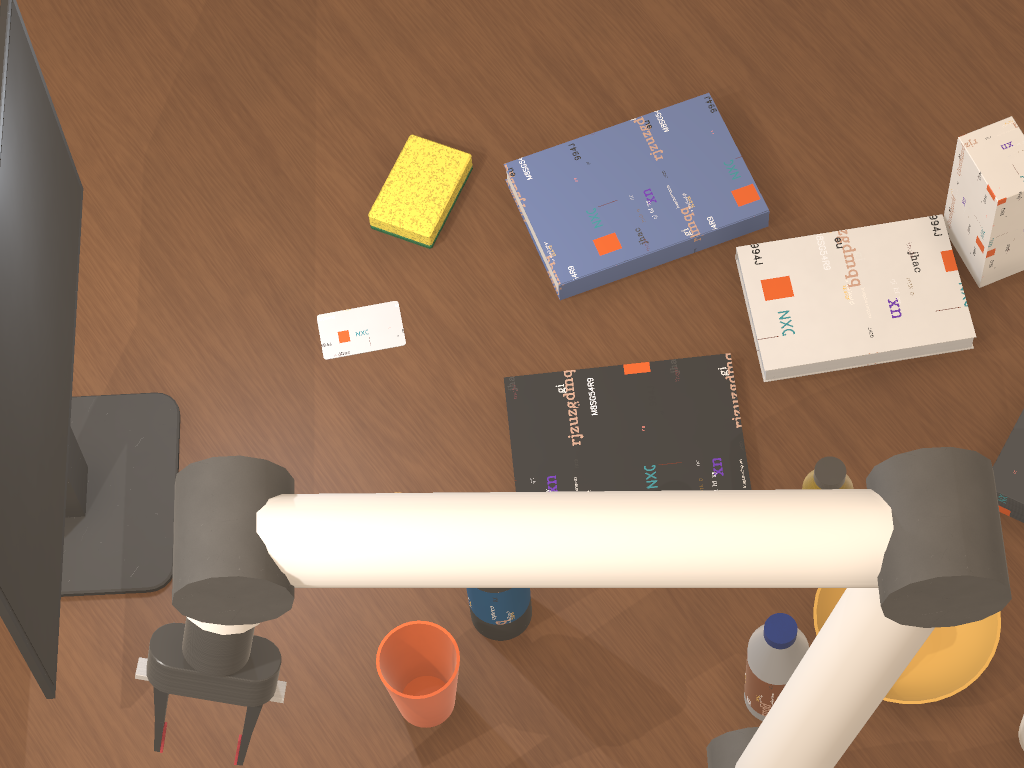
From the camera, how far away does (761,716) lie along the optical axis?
247.9 centimetres

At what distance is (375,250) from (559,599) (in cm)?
44.5

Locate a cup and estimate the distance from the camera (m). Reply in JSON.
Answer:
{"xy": [420, 671], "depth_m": 2.514}

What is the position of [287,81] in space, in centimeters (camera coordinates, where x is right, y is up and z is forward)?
(-24.5, 33.0, 286.3)

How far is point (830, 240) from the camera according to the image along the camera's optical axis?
2.706m

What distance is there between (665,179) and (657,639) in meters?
0.507

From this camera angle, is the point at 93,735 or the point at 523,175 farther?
the point at 523,175

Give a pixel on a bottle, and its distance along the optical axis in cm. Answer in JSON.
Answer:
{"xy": [772, 661], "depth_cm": 237.5}

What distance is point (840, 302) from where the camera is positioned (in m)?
2.671

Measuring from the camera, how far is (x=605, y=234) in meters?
2.715

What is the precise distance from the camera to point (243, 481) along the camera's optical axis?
195.7 cm

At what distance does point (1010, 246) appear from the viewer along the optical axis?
264.6cm

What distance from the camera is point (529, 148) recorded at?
9.208 feet

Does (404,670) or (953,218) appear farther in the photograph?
(953,218)

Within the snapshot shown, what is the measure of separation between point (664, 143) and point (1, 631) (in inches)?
33.41

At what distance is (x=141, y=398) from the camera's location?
2674mm

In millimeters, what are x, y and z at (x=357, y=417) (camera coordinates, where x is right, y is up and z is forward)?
(-157, -34, 2663)

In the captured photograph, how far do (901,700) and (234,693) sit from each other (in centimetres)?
69.3

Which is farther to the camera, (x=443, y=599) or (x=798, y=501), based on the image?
(x=443, y=599)
